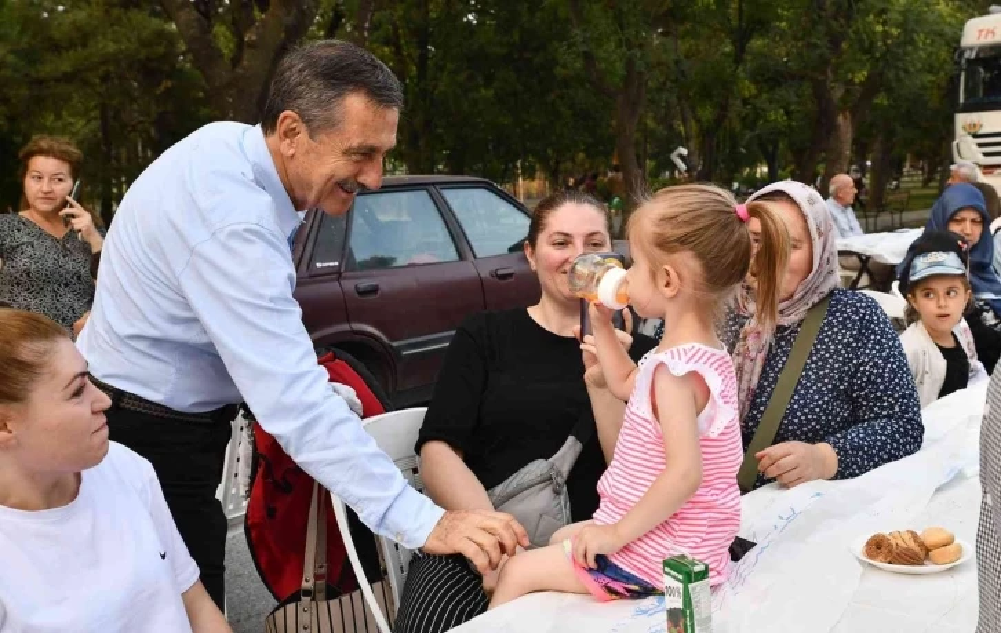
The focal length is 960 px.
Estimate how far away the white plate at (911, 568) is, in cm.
193.0
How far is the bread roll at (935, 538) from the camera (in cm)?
196.5
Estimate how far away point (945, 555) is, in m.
1.94
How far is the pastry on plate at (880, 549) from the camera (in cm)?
198.2
